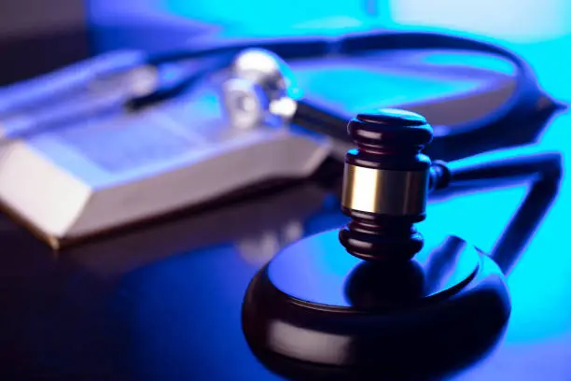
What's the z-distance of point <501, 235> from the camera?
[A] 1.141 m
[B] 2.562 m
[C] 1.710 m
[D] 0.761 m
D
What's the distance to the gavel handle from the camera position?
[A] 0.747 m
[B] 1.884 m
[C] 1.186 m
A
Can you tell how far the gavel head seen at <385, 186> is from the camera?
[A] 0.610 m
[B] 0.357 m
A
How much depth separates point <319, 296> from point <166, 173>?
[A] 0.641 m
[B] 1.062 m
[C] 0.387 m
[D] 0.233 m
D
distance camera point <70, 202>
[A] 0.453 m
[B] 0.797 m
B
